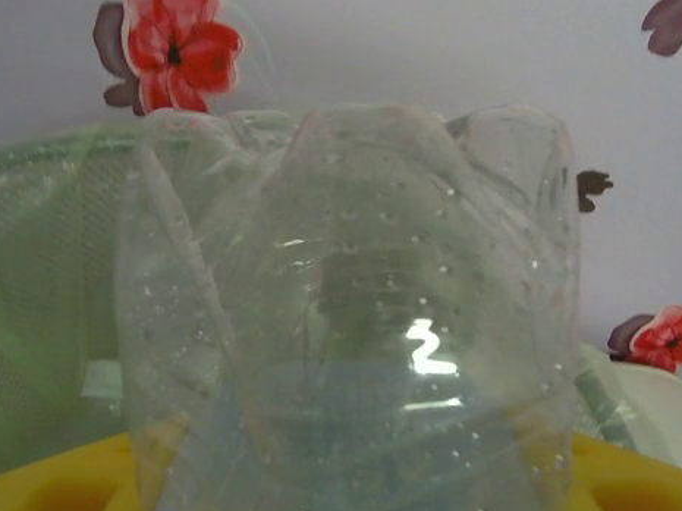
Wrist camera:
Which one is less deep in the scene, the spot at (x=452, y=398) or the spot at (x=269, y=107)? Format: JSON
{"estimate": "spot at (x=452, y=398)"}
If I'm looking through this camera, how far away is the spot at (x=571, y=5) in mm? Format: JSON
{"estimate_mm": 283}
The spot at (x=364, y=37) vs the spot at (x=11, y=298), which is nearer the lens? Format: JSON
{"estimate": "spot at (x=11, y=298)"}
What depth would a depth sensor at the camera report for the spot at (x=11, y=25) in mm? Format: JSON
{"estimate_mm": 335}
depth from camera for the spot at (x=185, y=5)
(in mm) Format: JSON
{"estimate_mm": 312}
